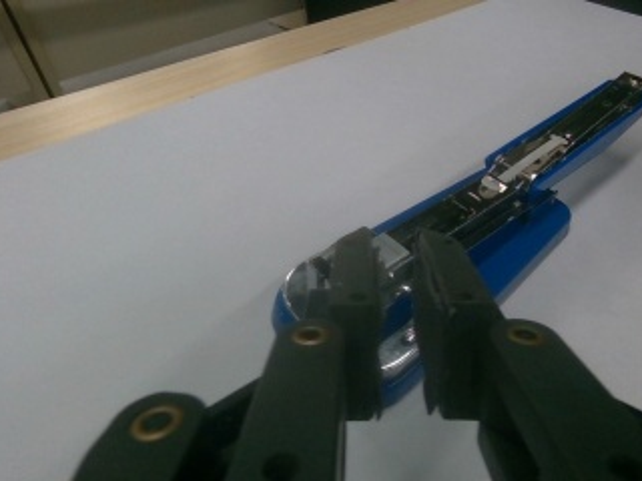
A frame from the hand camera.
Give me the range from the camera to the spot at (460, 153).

The estimated depth of the spot at (460, 153) from the camera is 23.5 cm.

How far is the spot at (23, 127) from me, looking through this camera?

The spot at (23, 127) has a depth from the camera of 29.8 cm.

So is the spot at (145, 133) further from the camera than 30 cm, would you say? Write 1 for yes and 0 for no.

0

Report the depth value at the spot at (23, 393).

In this image, the depth of the spot at (23, 393) is roughly 14.5 cm.

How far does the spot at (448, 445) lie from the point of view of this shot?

From the viewpoint of this photo, the spot at (448, 445) is 12.8 cm away.

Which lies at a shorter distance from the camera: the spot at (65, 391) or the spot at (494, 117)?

Between the spot at (65, 391) and the spot at (494, 117), the one that comes first in depth is the spot at (65, 391).

